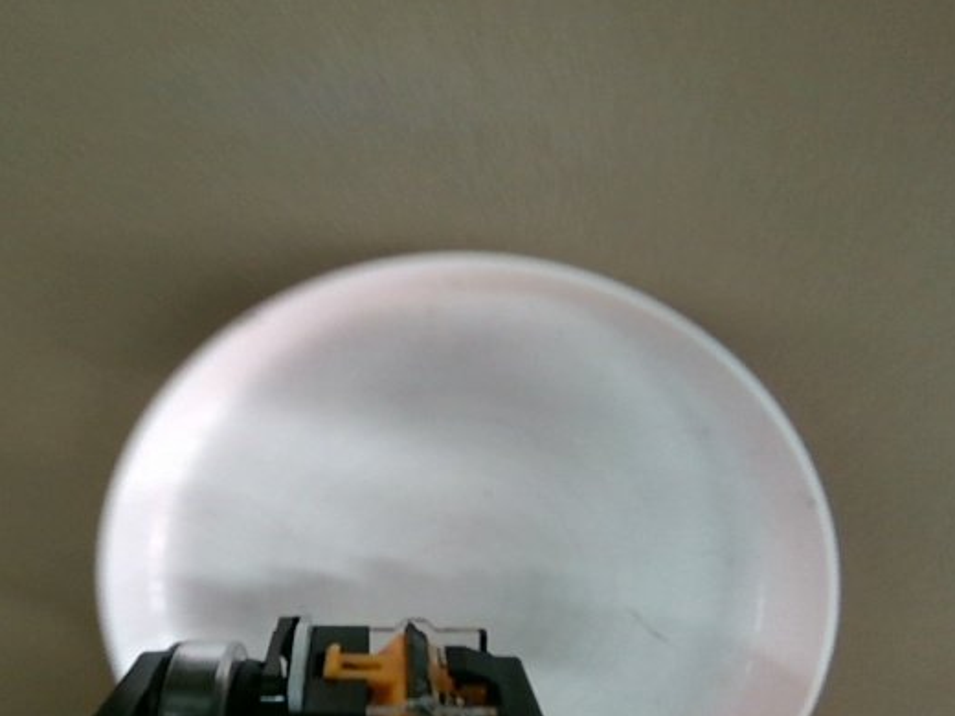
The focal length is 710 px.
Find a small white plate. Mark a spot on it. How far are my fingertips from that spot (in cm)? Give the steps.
Where the fingertips would meet: pixel (336, 687), depth ~ 16.4 cm
Small white plate: pixel (494, 443), depth ~ 18.3 cm
Forward = object depth - fingertip depth = 18.3 - 16.4 = 1.9 cm
Right of the fingertips ~ 4.0 cm
Down from the fingertips ~ -5.6 cm
Total distance = sqrt(forward**2 + right**2 + down**2) = sqrt(1.9**2 + 4.0**2 + (-5.6)**2) = 7.1 cm
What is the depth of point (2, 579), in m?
0.211
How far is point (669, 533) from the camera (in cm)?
18.6
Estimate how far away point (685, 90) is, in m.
0.158
